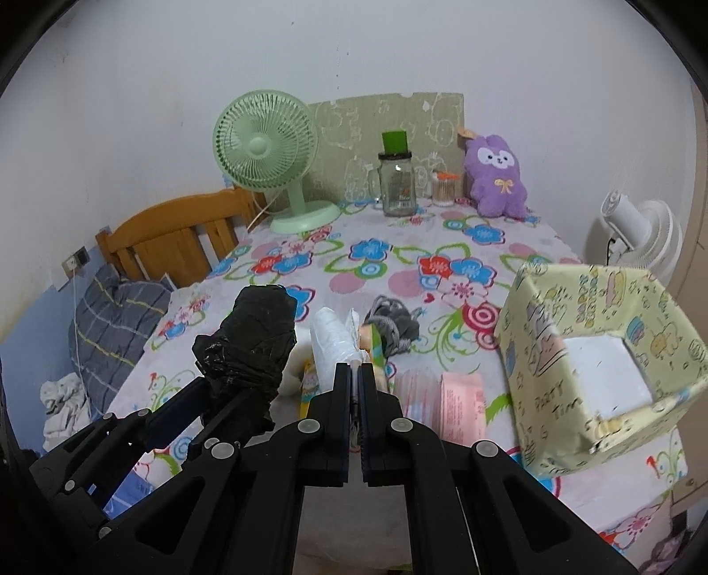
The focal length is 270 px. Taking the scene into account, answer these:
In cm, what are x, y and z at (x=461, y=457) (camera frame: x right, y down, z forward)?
(3.3, 4.6, 6.7)

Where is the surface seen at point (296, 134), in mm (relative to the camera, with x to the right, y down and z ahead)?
(-101, -309, 422)

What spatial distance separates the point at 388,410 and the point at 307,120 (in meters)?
0.504

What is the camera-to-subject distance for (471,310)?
31.1cm

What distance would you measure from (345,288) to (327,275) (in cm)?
5.2

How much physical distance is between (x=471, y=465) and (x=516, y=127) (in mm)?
760

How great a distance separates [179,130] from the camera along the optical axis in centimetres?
59.7

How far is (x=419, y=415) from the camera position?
0.650ft

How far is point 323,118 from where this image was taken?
57.3cm

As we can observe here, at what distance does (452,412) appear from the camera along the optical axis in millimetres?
201

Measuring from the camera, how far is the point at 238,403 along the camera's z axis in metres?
0.122

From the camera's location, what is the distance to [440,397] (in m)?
0.214

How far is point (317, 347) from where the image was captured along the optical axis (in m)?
0.155

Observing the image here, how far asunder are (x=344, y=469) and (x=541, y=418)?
0.147m

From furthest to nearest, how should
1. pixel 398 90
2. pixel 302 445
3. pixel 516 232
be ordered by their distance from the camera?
1. pixel 398 90
2. pixel 516 232
3. pixel 302 445

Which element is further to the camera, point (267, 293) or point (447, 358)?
point (447, 358)

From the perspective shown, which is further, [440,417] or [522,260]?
[522,260]

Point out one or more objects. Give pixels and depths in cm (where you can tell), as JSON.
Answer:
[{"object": "pink packets", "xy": [460, 398], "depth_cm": 21.0}, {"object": "yellow box", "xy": [589, 358]}, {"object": "white bag roll", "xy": [332, 341], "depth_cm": 15.1}]
